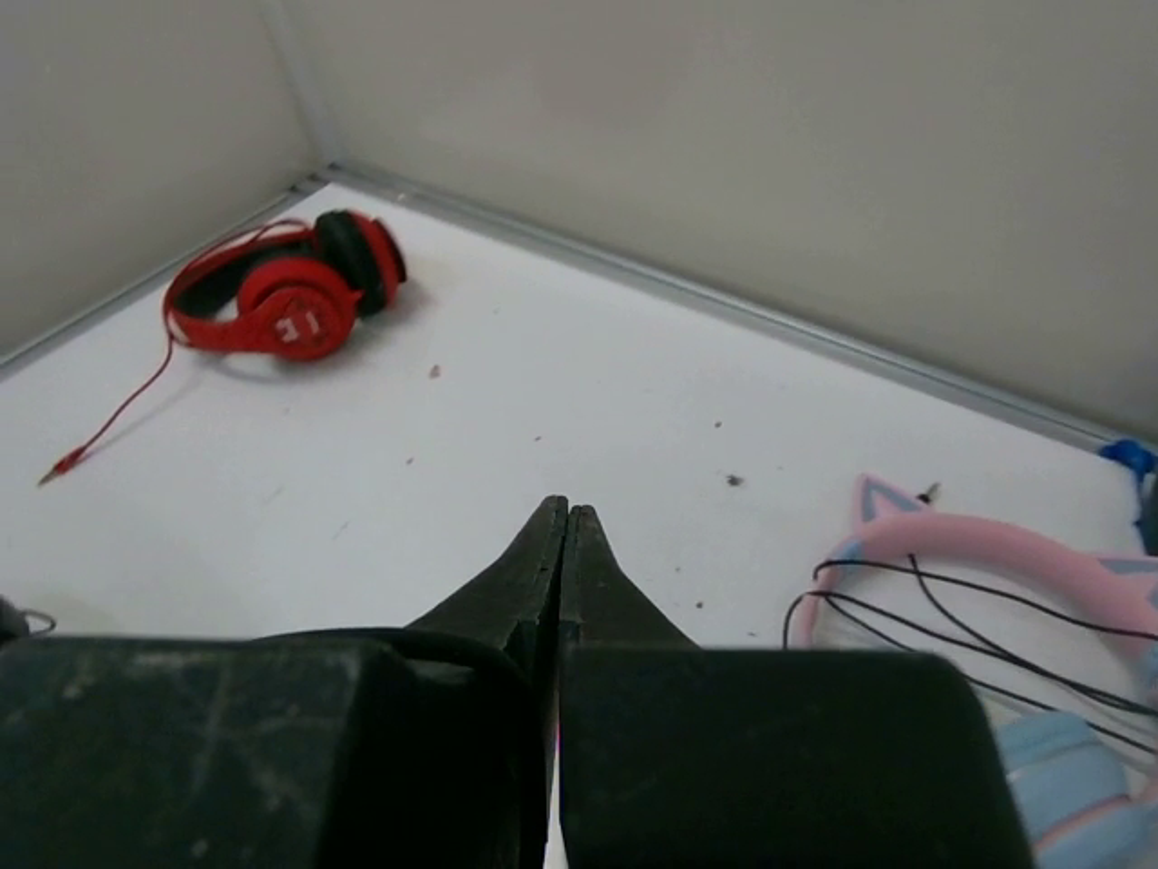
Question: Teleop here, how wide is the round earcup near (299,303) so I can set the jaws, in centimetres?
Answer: roughly 8.4 cm

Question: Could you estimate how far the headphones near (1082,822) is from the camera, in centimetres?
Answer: It's about 26.5 cm away.

